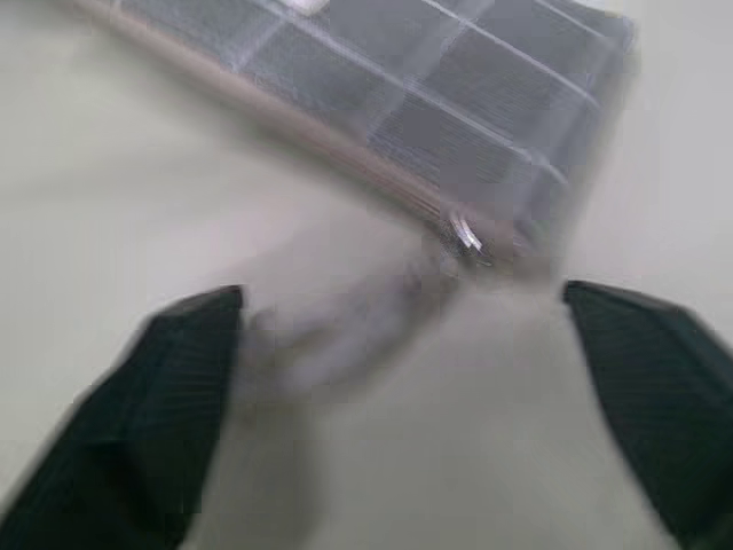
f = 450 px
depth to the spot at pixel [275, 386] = 9.6 centimetres
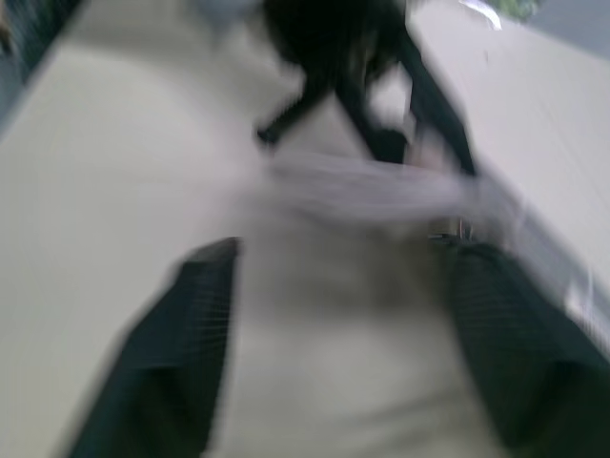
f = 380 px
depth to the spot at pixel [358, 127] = 15.9 centimetres
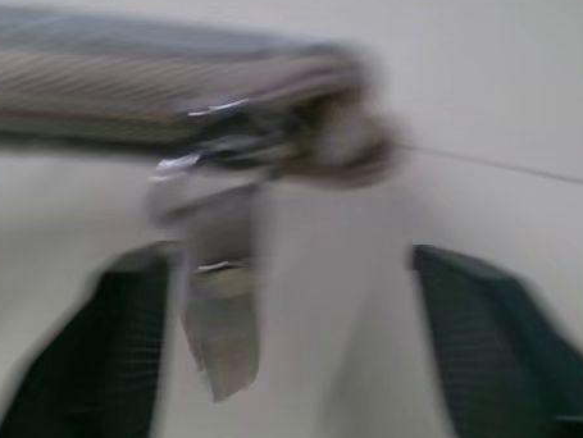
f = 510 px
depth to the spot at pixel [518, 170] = 20.1 centimetres
